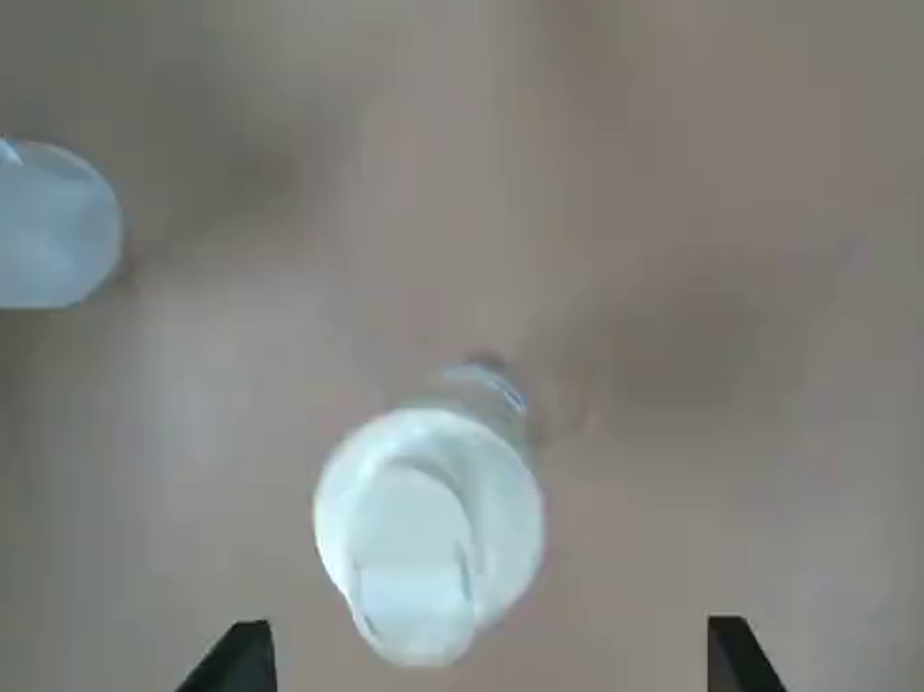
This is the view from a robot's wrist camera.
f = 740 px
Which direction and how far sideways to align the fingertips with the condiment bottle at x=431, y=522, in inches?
left by 0.9 in
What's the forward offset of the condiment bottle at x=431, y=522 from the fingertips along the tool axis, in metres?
0.063 m
